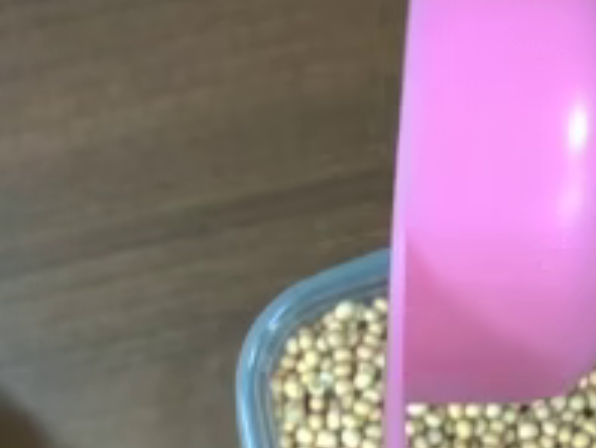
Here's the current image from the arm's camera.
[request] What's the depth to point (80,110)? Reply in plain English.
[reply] Seen from the camera, point (80,110) lies at a depth of 0.465 m.
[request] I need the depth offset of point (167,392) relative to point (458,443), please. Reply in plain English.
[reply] Depth-wise, point (167,392) exceeds point (458,443) by 0.081 m.
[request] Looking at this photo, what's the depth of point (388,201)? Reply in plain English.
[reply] The depth at point (388,201) is 0.425 m.
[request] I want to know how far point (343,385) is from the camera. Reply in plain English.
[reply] The distance from the camera to point (343,385) comes out to 0.335 m.
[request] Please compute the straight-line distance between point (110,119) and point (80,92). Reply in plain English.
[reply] Measured in 3D, the distance from point (110,119) to point (80,92) is 0.021 m.
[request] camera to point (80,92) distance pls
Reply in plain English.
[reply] The z-distance from the camera to point (80,92) is 0.468 m.
